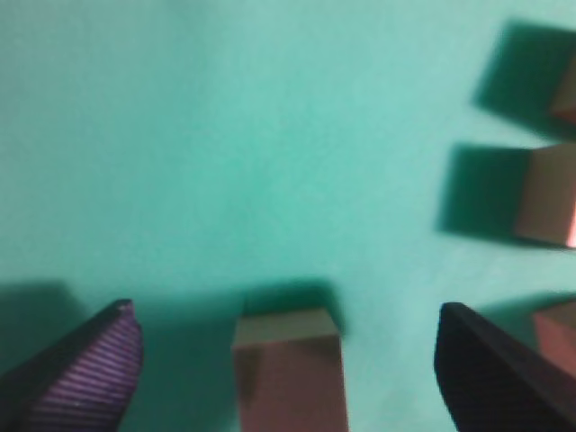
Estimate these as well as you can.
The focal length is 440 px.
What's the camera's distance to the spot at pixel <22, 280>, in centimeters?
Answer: about 14.7cm
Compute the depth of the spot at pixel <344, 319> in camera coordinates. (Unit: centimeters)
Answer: about 15.0cm
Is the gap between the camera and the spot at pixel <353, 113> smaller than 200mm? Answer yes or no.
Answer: yes
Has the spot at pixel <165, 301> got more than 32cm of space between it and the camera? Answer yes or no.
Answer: no
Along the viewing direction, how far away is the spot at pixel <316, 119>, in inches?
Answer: about 5.8in
